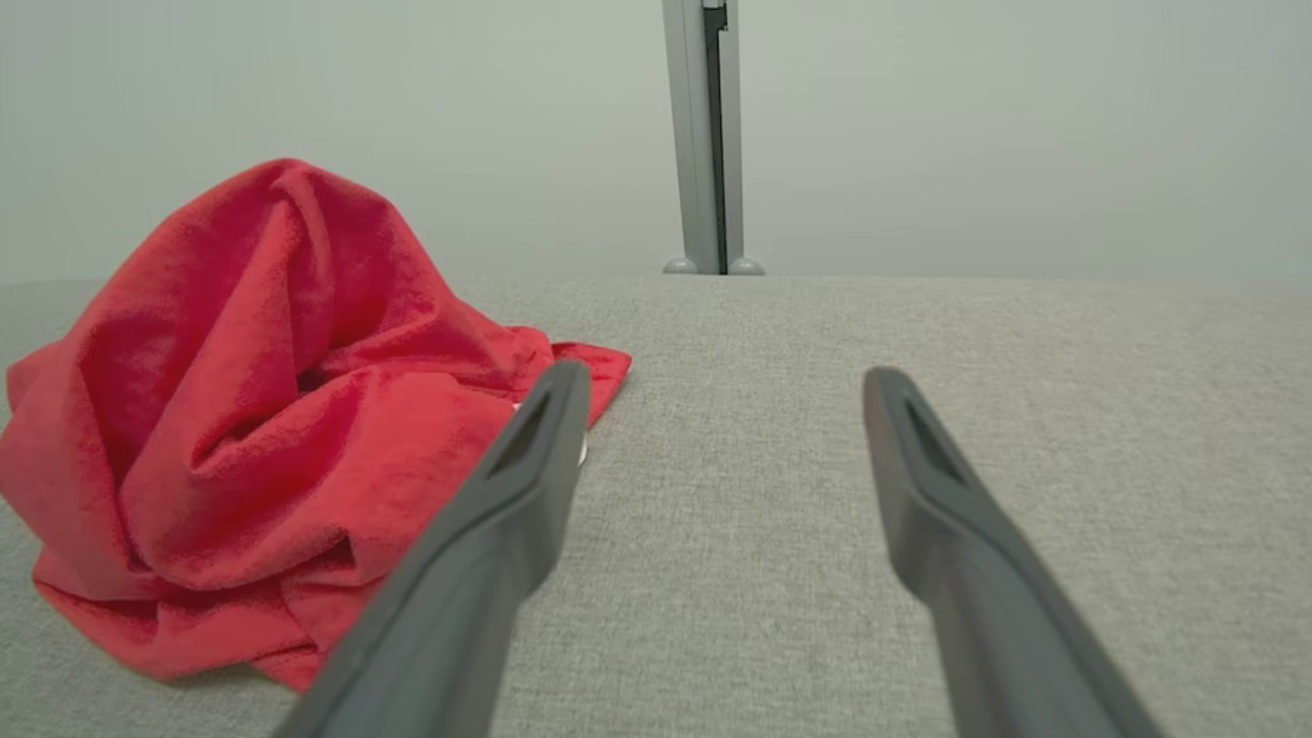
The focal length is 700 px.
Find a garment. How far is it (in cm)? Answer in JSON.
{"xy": [260, 413], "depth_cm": 19.1}
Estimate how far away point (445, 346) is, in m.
0.24
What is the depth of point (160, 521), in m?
0.18
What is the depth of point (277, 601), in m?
0.19
